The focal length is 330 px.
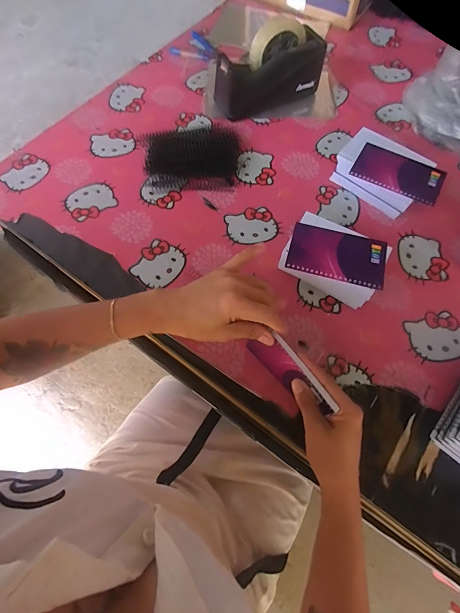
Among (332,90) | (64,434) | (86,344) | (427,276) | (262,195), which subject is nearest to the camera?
(86,344)

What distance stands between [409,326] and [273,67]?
0.516 metres

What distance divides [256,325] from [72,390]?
46.70 inches

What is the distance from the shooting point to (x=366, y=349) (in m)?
0.462

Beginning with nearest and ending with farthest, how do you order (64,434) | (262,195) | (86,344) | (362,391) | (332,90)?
1. (86,344)
2. (362,391)
3. (262,195)
4. (332,90)
5. (64,434)

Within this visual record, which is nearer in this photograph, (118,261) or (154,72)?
(118,261)

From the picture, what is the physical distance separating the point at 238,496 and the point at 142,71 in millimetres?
865

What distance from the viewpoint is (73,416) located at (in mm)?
1280

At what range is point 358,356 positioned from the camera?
1.500ft

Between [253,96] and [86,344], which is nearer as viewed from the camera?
[86,344]

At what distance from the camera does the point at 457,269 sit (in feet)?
1.682

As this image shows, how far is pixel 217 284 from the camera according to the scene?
1.165ft

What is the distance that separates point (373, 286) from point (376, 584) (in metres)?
1.150

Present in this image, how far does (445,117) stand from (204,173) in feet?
1.412

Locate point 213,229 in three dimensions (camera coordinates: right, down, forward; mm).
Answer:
(-27, -126, 542)

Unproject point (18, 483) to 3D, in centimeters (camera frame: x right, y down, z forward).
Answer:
(-15.2, 12.7, 23.8)

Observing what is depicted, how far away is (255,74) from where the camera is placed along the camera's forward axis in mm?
604

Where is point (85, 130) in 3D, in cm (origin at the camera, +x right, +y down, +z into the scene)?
(-27.9, -34.0, 64.0)

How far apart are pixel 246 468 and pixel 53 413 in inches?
40.40

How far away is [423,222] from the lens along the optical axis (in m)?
0.556

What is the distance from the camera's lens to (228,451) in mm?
573

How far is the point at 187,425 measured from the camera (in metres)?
0.585
